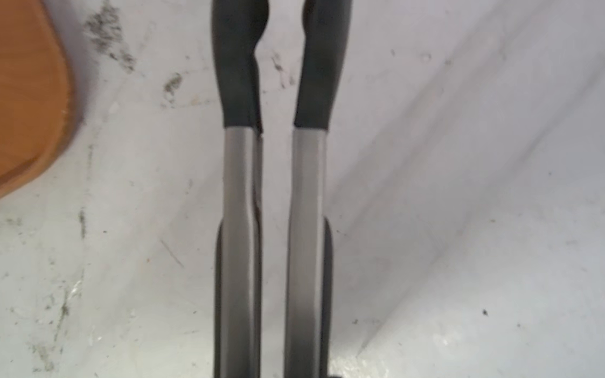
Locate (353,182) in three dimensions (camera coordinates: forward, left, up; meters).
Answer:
(0.143, -0.019, 0.002)

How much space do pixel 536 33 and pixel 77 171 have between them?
0.605ft

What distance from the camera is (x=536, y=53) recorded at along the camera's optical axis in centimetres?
14.4

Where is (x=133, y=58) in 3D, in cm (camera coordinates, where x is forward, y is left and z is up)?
(14.0, 6.9, 4.9)

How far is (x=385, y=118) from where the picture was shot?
0.470 feet

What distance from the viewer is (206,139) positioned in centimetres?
14.2

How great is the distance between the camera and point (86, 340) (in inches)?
5.57

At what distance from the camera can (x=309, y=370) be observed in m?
0.075

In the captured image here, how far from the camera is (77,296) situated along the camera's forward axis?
14.1cm

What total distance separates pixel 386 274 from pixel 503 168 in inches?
2.26

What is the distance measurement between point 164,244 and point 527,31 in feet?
0.518

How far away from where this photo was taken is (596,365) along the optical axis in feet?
0.477

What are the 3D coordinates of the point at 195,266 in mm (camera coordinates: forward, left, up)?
(142, 43, -29)

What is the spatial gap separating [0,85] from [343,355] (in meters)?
0.171

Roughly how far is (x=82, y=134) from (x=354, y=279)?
0.400 ft

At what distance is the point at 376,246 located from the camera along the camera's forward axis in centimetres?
14.4

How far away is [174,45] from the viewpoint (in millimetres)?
141

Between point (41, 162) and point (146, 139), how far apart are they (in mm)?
38
